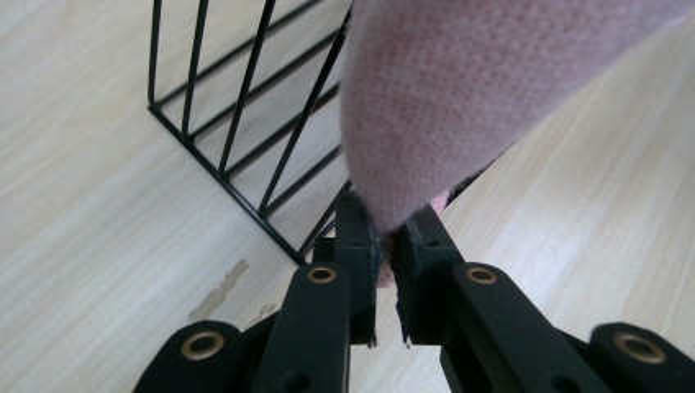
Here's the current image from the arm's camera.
Could you work out the distance between point [392, 27] and point [256, 77] in metres? A rough figure will do.
Answer: 0.19 m
Taking depth into account, what's the distance between point [581, 254] and point [413, 300] in metres? A rough figure will do.
Answer: 0.19 m
How far away does point [256, 77] sit from the point where this was shot in metres? A rough figure will do.
Answer: 0.23 m
Say the depth of point [392, 27]. (in metres) A rough figure will do.
Answer: 0.06 m
Give the depth of point [581, 254] relative to the camera. (in metres) A rough figure will do.
Answer: 0.22 m
Tell me the distance from the camera to point [413, 300]. (in metres) A rough figure will do.
Answer: 0.08 m
